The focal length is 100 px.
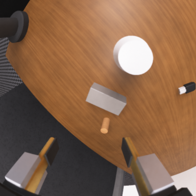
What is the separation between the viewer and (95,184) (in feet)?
1.82

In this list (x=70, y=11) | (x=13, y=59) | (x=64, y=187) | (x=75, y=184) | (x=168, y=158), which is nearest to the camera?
(x=70, y=11)

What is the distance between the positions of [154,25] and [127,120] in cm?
21.0

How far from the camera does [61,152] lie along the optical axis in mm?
535

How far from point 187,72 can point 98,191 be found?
88.7 centimetres

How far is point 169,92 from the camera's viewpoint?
6.53 inches

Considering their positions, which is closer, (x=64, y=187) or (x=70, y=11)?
(x=70, y=11)

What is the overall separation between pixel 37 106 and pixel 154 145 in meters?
0.66

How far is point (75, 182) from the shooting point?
0.47 meters

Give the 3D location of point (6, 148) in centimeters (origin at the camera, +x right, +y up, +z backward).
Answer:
(-45.0, -24.8, -29.2)

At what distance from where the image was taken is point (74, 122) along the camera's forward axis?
0.887ft

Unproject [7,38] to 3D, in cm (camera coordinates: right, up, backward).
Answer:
(-143.5, 94.2, -87.5)

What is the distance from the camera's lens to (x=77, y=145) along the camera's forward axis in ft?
2.16

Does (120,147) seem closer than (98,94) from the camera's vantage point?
No

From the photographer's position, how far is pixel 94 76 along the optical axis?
188 millimetres

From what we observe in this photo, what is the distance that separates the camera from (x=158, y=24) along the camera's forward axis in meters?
0.11

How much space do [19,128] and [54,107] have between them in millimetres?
368
